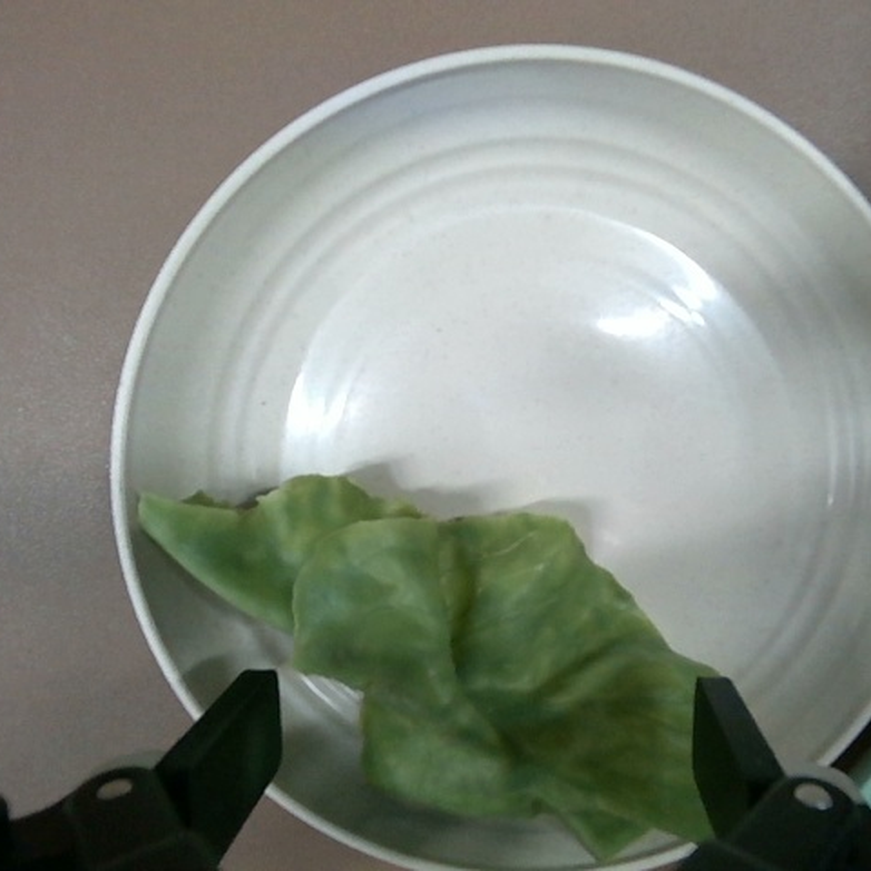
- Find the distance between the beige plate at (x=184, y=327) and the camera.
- The beige plate at (x=184, y=327) sits about 0.159 m away.
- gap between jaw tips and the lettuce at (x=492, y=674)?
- It's 0.011 m.
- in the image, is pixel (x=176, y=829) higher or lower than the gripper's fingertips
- In the image, pixel (x=176, y=829) appears lower than the gripper's fingertips.
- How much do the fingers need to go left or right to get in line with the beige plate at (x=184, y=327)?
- 0.069 m left to line up with the beige plate at (x=184, y=327).
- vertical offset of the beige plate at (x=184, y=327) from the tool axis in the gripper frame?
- Around 0.089 m up, I think.
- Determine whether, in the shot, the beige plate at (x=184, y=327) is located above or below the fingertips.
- In the shot, the beige plate at (x=184, y=327) is above the fingertips.
